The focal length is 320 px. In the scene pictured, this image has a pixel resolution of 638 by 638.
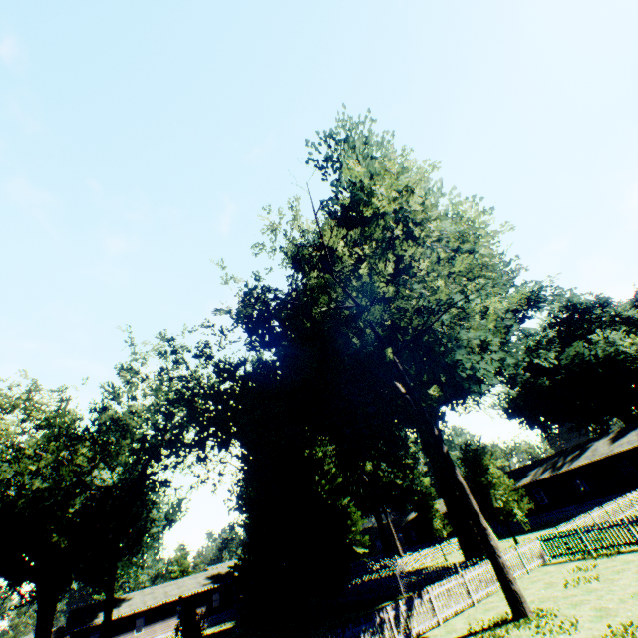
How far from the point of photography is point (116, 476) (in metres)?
38.9

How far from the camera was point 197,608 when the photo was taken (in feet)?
151

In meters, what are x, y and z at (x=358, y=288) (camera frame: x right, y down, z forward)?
(1.98, -1.53, 16.05)

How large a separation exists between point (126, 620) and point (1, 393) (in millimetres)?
38500

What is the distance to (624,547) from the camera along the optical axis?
16516 mm

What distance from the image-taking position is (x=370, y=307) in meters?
15.6

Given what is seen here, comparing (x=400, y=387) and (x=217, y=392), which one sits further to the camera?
(x=217, y=392)

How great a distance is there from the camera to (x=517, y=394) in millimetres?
53000

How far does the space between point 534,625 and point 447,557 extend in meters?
32.9

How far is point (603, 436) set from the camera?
124 feet

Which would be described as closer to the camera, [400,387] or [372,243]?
[372,243]

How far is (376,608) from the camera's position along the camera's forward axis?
2192 cm

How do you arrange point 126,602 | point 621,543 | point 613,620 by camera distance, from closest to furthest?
point 613,620
point 621,543
point 126,602

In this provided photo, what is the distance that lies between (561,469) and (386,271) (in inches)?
1486

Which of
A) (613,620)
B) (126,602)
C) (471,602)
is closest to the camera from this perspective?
(613,620)

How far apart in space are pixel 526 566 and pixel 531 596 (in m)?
5.18

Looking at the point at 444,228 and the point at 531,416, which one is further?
the point at 531,416

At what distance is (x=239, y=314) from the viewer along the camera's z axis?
18.7 m

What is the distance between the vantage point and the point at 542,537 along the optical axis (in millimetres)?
20031

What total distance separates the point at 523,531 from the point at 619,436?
51.3ft

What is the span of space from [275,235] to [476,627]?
18.8 metres

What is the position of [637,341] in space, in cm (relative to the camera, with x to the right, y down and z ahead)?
(3966, 279, 3972)

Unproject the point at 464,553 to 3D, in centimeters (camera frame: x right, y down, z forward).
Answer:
(1157, 1872, 2544)
